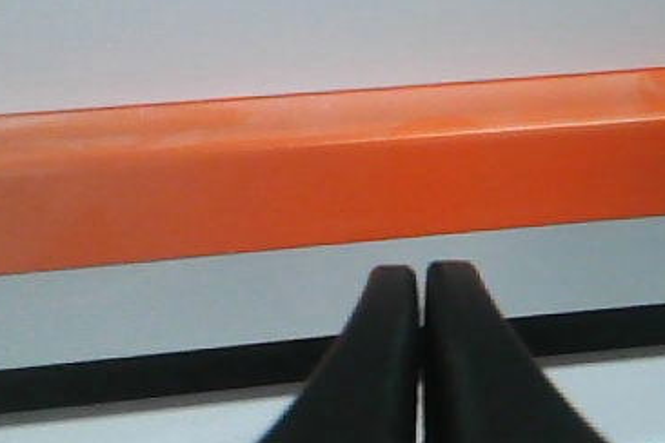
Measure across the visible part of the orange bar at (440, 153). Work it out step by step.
Real span ≈ 3.0 cm
Edges: (435, 85), (446, 232)
Span in pixels = √((446 − 435)² + (232 − 85)²) = 147 px
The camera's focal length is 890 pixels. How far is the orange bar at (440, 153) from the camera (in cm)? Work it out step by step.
Depth = focal length × real span / span in pixels = 890 × 3.0 / 147 = 18.2 cm
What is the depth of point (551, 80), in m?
0.187
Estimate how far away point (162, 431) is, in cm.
20.2
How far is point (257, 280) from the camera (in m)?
0.196
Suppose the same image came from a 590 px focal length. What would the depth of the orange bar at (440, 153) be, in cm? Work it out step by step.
Depth = focal length × real span / span in pixels = 590 × 3.0 / 147 = 12.0 cm
